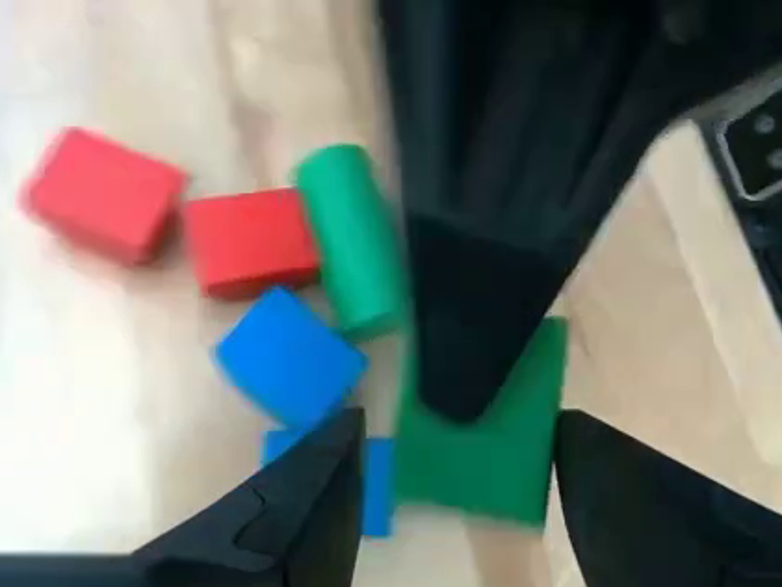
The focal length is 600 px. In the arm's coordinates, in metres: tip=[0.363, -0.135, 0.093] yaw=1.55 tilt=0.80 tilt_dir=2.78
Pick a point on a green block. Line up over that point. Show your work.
Green block: at (472, 467)
Going straight down, the gripper lands at: (456, 447)
Error right in the image ≈ 0.003 m
Error up in the image ≈ -0.003 m
Image right, in the arm's axes = (cos(yaw), sin(yaw)) = (cos(1.55), sin(1.55)) = (0.021, 1.000)
Image up, in the arm's axes = (-sin(yaw), cos(yaw)) = (-1.000, 0.021)
Move = error right · image right + error up · image up = 0.003 · (0.021, 1.000) + (-0.003) · (-1.000, 0.021) = (0.003, 0.003) m
Target = tip + move = (0.363, -0.135) + (0.003, 0.003) = (0.366, -0.132) m
Distance to move = √(0.003² + 0.003²) = 0.004 m
Lined up before moving (within 0.02 m)? 0.004 < 0.02, so yes
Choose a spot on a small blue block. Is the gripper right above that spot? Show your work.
Small blue block: at (292, 363)
Going straight down, the gripper lands at: (456, 447)
Error right in the image ≈ -0.023 m
Error up in the image ≈ 0.039 m
Image right, in the arm's axes = (cos(yaw), sin(yaw)) = (cos(1.55), sin(1.55)) = (0.021, 1.000)
Image up, in the arm's axes = (-sin(yaw), cos(yaw)) = (-1.000, 0.021)
Move = error right · image right + error up · image up = -0.023 · (0.021, 1.000) + 0.039 · (-1.000, 0.021) = (-0.039, -0.022) m
Target = tip + move = (0.363, -0.135) + (-0.039, -0.022) = (0.324, -0.157) m
Distance to move = √((-0.039)² + (-0.022)²) = 0.045 m
Lined up (within 0.02 m)? 0.045 ≥ 0.02, so no
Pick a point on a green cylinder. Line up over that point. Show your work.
Green cylinder: at (350, 216)
Going straight down, the gripper lands at: (456, 447)
Error right in the image ≈ -0.009 m
Error up in the image ≈ 0.088 m
Image right, in the arm's axes = (cos(yaw), sin(yaw)) = (cos(1.55), sin(1.55)) = (0.021, 1.000)
Image up, in the arm's axes = (-sin(yaw), cos(yaw)) = (-1.000, 0.021)
Move = error right · image right + error up · image up = -0.009 · (0.021, 1.000) + 0.088 · (-1.000, 0.021) = (-0.088, -0.007) m
Target = tip + move = (0.363, -0.135) + (-0.088, -0.007) = (0.275, -0.142) m
Distance to move = √((-0.088)² + (-0.007)²) = 0.088 m
Lined up before moving (within 0.02 m)? 0.088 ≥ 0.02, so no
